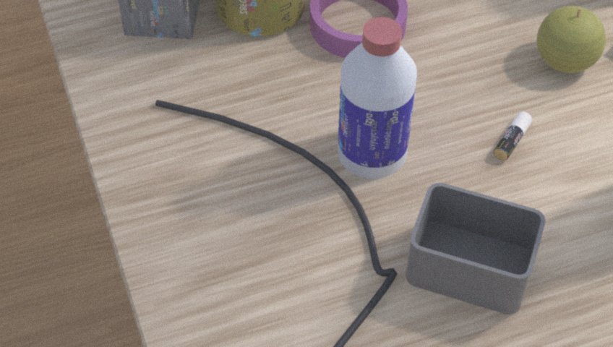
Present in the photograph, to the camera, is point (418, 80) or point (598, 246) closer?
point (598, 246)

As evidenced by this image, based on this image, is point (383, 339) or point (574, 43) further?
point (574, 43)

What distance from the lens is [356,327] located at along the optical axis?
2.705ft

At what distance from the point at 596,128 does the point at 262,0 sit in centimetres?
32.3

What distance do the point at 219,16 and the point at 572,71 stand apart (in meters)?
0.34

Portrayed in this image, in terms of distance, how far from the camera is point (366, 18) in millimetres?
1041

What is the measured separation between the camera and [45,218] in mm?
1675

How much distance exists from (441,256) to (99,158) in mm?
316

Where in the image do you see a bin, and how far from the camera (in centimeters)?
[476, 241], 87.7 centimeters

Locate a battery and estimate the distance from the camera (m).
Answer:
[512,136], 0.931 m

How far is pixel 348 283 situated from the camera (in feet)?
2.80

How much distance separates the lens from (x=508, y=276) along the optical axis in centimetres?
79.9

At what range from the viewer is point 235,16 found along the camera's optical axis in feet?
3.30

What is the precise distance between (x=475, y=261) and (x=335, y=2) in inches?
12.74

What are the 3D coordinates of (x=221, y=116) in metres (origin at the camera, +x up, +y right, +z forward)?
(0.050, -0.076, 0.954)

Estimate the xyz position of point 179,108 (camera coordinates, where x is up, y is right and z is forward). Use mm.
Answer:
(59, -114, 961)

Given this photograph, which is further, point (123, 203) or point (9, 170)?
point (9, 170)

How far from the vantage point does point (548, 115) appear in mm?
965

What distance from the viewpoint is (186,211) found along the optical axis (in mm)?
897
